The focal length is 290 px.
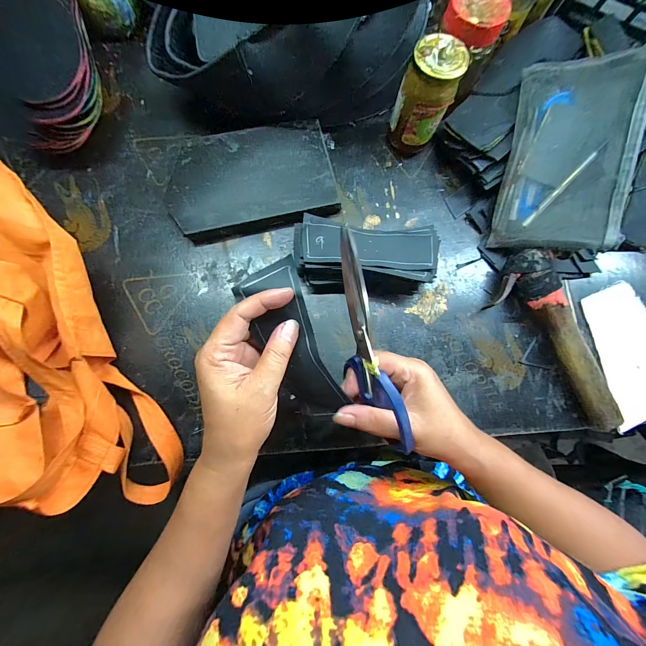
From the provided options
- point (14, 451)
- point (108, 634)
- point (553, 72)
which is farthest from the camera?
point (553, 72)

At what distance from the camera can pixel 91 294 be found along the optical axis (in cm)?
30.8

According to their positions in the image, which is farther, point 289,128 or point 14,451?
point 289,128

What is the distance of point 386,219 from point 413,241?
0.067 meters

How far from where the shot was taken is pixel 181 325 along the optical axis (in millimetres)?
353

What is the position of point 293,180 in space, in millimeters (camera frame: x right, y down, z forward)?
(-37, -181, 372)

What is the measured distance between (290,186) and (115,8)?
0.337m

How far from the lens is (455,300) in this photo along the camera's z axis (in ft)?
1.223

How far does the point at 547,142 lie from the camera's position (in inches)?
13.47

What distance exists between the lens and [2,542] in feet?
3.095

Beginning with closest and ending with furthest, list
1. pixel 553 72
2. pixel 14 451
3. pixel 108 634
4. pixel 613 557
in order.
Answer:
pixel 108 634, pixel 613 557, pixel 14 451, pixel 553 72

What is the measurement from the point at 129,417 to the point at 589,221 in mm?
556

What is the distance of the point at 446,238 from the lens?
0.389m

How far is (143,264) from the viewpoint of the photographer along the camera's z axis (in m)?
0.366

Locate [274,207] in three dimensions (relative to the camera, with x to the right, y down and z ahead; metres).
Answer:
(-0.060, -0.143, 0.364)

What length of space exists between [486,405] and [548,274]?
0.551 ft

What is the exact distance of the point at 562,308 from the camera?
0.341m

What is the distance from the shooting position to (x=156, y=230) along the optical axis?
375 mm

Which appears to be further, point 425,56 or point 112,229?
point 112,229

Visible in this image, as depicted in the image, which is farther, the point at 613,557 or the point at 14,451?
the point at 14,451

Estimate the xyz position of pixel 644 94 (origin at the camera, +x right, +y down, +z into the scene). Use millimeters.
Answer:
(333, -236, 304)

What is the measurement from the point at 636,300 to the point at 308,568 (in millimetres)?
496

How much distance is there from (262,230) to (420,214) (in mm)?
212
